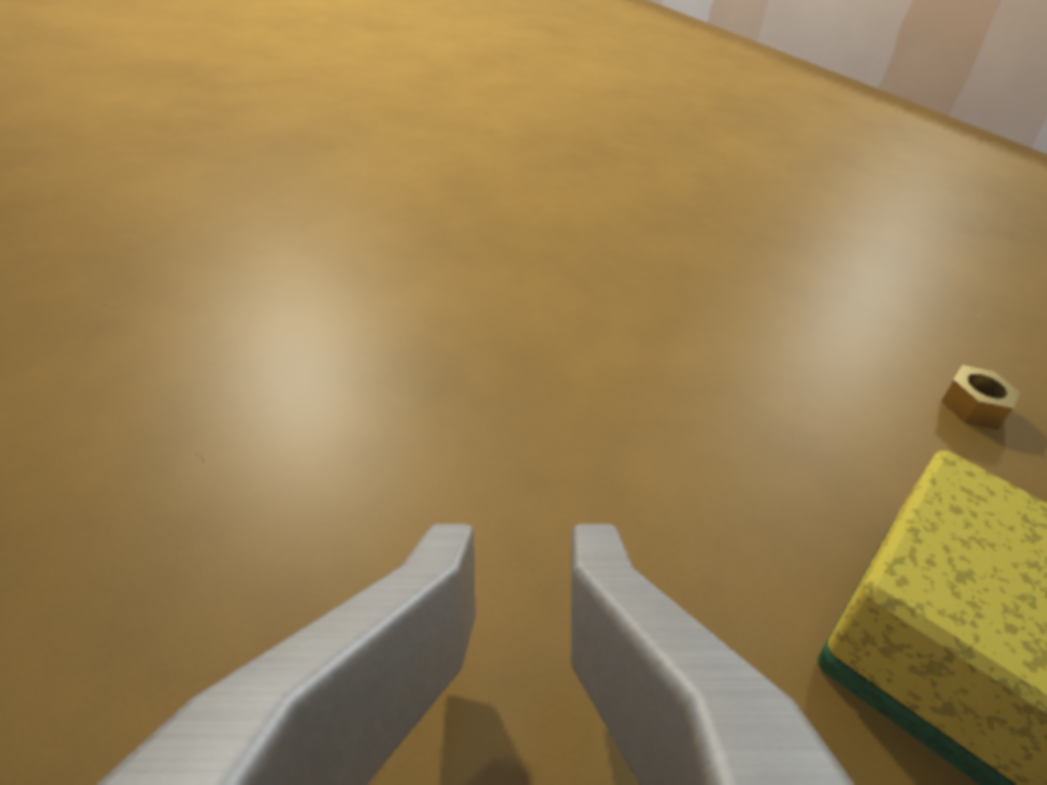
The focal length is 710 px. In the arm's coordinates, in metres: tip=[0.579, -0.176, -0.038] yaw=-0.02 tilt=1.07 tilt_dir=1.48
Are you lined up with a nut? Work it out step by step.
Nut: at (976, 404)
Where the gripper would land if it went straight down: (515, 627)
Offset right in the picture ≈ 0.144 m
Offset up in the picture ≈ 0.085 m
Picture right, in the arm's axes = (cos(yaw), sin(yaw)) = (cos(-0.02), sin(-0.02)) = (1.000, -0.020)
Picture up, in the arm's axes = (-sin(yaw), cos(yaw)) = (0.020, 1.000)
Move = offset right × picture right + offset up × picture up = 0.144 × (1.000, -0.020) + 0.085 × (0.020, 1.000) = (0.146, 0.082) m
New position = tip + move = (0.579, -0.176) + (0.146, 0.082) = (0.725, -0.094) m
Length of the move = √(0.146² + 0.082²) = 0.167 m
Lined up (within 0.02 m)? 0.167 ≥ 0.02, so no
